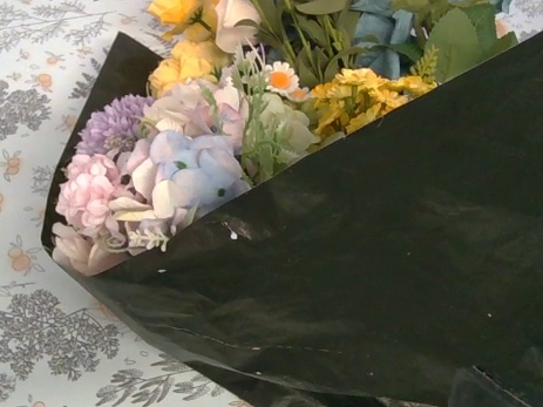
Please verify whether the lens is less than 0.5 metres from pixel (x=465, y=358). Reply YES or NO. YES.
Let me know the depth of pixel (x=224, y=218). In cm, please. 19.4 centimetres.
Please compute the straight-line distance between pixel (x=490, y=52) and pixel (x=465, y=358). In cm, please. 20.4 centimetres.
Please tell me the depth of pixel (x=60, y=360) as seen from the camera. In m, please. 0.313 metres.
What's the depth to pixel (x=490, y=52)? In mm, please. 347 millimetres.
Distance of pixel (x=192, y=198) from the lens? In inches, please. 8.0 inches.
